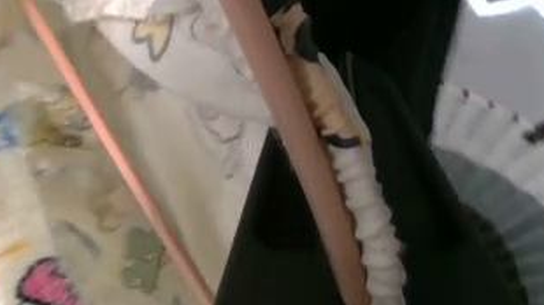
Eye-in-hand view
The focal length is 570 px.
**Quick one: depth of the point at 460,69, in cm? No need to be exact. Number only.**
124

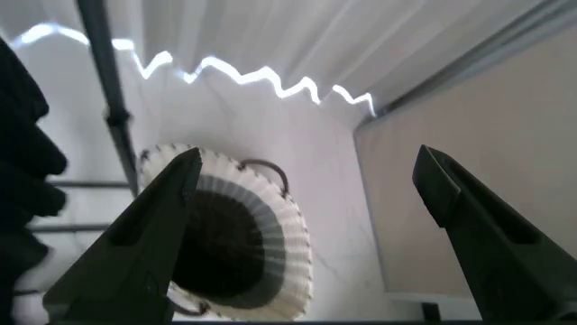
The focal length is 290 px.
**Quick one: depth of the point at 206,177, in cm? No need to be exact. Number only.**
85

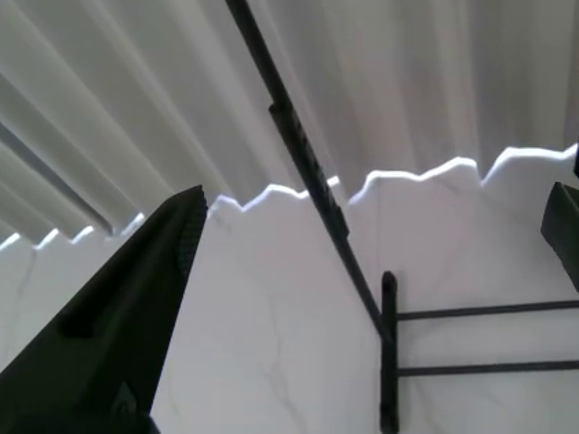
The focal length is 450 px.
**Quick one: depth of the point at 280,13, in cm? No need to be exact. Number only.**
108

